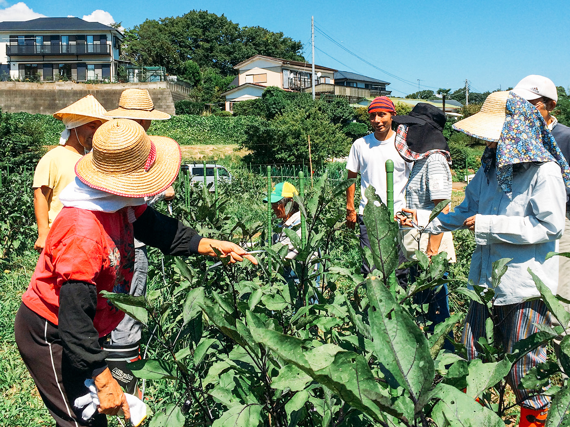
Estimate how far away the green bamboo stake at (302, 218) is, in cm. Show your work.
Edges: (300, 171), (304, 243)
Real size ≈ 32.6 cm
Size in pixels = √((304 - 300)² + (243 - 171)²) = 72 px
Focal length ≈ 480 px
Distance = focal length × real size / size in pixels = 480 × 32.6 / 72 = 217.3 cm
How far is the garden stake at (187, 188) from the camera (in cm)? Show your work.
Edges: (186, 172), (187, 210)
Real size ≈ 36.1 cm
Size in pixels = √((187 - 186)² + (210 - 172)²) = 38 px
Distance = focal length × real size / size in pixels = 480 × 36.1 / 38 = 456.0 cm
